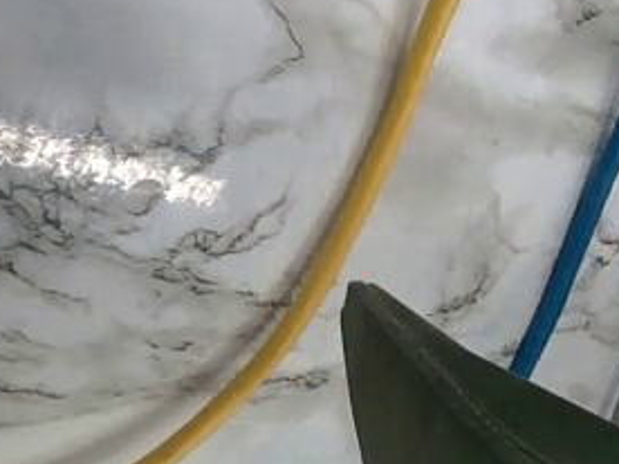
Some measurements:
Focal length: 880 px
[request] How far off is point [617, 164] from point [326, 236]? [centimeters]
[reply] 9.4 cm
[request] What's the z-distance of point [326, 236] from the camera? [centimeters]
[reply] 22.0 cm
[request] What's the as-the-crow-flies distance from point [548, 95] to point [283, 348]? [centimeters]
[reply] 9.5 cm
[request] For the log: distance between point [573, 77] and point [490, 256]? [centimeters]
[reply] 5.4 cm
[request] Identify whichever of point [617, 164] and point [393, 52] lies farther from the camera.
[reply] point [617, 164]
[request] At what distance from the camera does point [283, 348] appear? [centimeters]
[reply] 22.7 cm
